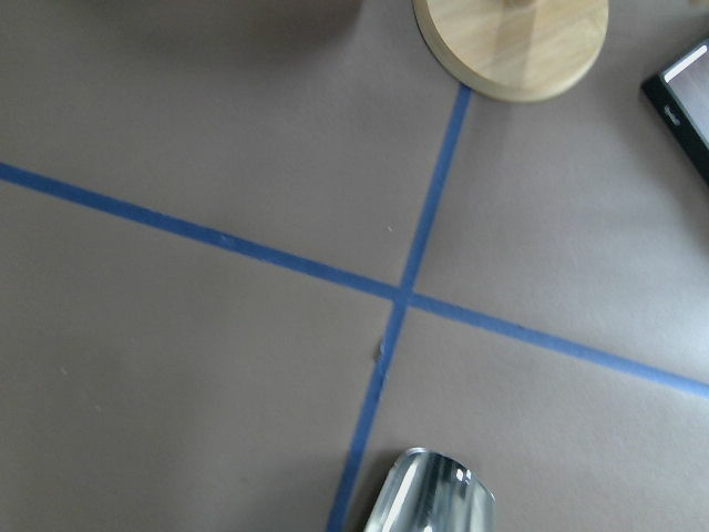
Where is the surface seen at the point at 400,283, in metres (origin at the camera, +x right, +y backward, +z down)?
(0.030, -0.342, 0.013)

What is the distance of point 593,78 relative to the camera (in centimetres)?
38.4

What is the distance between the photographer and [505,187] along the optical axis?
0.363m

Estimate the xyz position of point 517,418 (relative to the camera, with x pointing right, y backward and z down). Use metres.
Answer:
(0.111, -0.351, 0.106)

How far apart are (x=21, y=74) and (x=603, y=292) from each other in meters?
0.408

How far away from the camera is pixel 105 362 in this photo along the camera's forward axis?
30.3cm

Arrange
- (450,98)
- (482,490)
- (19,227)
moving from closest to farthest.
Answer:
(19,227) → (482,490) → (450,98)

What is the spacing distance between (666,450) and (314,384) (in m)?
0.263

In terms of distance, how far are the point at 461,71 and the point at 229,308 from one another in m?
0.225

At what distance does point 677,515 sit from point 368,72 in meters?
0.386

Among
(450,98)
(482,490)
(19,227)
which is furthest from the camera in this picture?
(450,98)

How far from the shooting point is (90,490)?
29.6 cm

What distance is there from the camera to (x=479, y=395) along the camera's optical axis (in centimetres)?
34.7

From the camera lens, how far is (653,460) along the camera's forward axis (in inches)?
14.52

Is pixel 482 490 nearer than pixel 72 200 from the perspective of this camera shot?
No

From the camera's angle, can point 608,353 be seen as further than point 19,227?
Yes

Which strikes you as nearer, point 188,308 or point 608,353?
point 188,308

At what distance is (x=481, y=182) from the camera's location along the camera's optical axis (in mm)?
359

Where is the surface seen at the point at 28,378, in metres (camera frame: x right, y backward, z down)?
(-0.189, -0.294, 0.066)

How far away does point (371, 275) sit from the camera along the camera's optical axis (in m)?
0.339

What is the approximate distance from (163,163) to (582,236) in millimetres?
292

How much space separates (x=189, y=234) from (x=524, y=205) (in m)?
0.229

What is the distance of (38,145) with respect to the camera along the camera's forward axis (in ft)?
1.000
